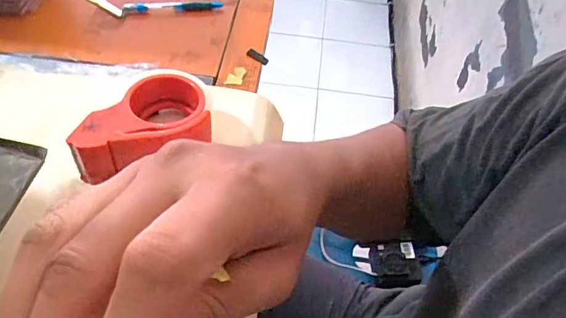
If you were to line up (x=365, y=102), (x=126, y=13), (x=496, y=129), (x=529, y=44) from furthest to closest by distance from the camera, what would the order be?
(x=365, y=102) > (x=529, y=44) > (x=126, y=13) > (x=496, y=129)

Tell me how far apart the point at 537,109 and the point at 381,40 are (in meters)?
1.639

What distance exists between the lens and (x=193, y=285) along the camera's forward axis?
12.3 centimetres

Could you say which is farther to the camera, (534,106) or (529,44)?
(529,44)

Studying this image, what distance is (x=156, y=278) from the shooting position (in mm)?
119

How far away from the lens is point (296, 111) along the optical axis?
1.876 m

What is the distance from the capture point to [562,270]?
0.222m

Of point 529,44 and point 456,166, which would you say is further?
point 529,44

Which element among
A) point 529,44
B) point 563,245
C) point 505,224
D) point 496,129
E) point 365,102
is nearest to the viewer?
point 563,245

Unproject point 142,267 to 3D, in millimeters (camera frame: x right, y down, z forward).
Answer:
(-36, 28, 119)

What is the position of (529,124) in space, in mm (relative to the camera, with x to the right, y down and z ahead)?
(152, -21, 282)

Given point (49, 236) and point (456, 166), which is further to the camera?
point (456, 166)

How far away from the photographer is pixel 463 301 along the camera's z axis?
0.993ft

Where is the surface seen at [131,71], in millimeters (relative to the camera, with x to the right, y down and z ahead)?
(-184, -106, 557)

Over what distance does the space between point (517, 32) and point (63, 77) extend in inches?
29.41

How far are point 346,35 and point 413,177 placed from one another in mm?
1614

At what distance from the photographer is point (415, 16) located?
157.1cm

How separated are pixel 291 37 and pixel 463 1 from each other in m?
0.842

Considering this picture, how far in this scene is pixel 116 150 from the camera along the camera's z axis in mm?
435

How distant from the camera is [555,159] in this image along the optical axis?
0.250m

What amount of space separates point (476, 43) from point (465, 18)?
4.00 inches

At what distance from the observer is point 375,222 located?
389 millimetres

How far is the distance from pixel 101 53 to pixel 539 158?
1.823 feet
